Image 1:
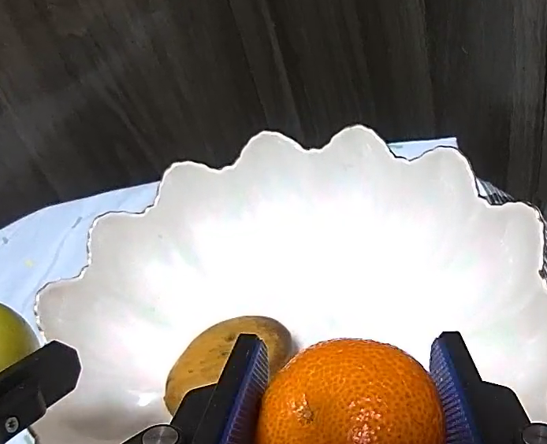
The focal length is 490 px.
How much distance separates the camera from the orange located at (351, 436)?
8.4 cm.
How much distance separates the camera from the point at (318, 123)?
63.3 cm.
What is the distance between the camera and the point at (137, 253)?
31.1 cm.
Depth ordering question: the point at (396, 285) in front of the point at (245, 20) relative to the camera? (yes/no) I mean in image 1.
Yes.
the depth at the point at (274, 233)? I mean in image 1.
31.8 cm.
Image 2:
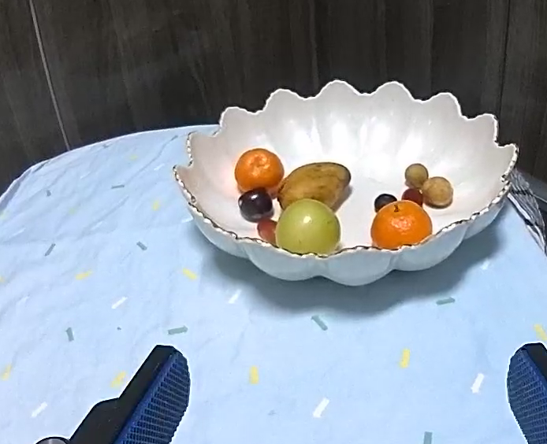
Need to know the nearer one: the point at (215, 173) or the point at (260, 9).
The point at (215, 173).
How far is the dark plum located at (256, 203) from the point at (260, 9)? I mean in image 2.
44.1 cm.
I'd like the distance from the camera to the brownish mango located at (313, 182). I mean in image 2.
39.9 cm.
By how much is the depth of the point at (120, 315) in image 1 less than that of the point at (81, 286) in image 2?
9.5 cm.
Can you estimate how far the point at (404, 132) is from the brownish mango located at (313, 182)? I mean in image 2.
14.1 cm.
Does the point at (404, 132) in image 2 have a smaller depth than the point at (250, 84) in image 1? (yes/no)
Yes.
